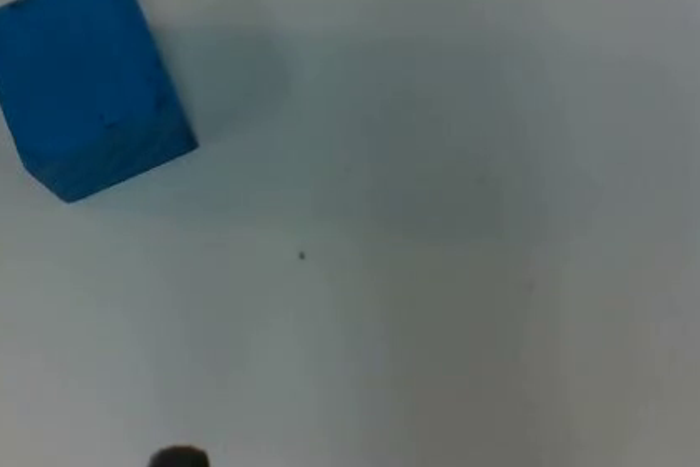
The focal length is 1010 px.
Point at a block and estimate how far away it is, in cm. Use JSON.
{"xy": [82, 80], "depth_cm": 29.6}
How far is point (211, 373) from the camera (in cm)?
32.6
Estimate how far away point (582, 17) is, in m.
0.34
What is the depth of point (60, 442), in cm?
32.5
